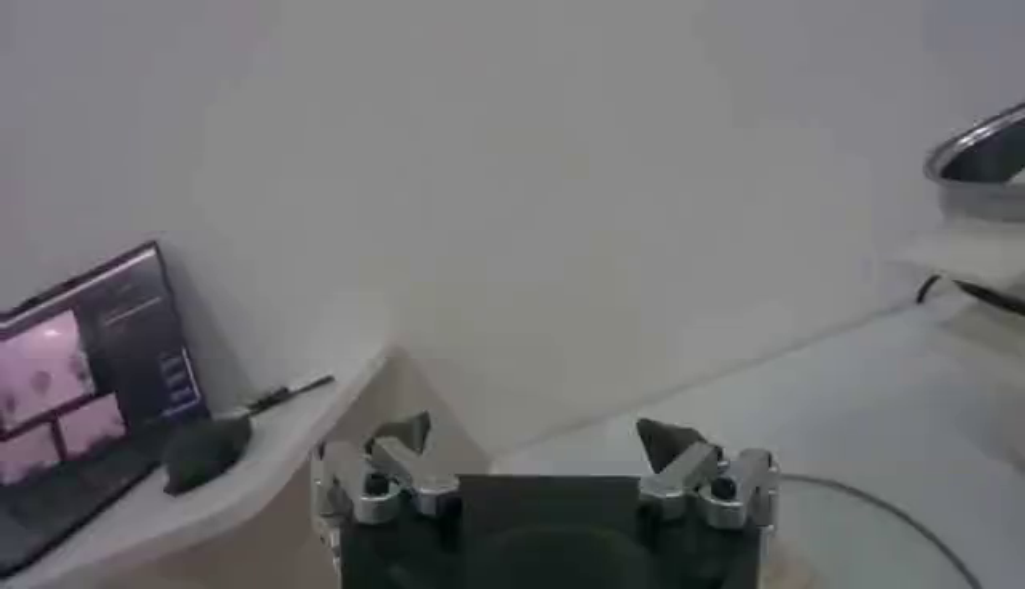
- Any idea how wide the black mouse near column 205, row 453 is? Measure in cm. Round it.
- 8 cm
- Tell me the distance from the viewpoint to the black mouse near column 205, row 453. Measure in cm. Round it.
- 44 cm
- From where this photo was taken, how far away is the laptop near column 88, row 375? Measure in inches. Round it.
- 28 in
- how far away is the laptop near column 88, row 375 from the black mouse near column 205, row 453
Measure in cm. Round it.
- 40 cm
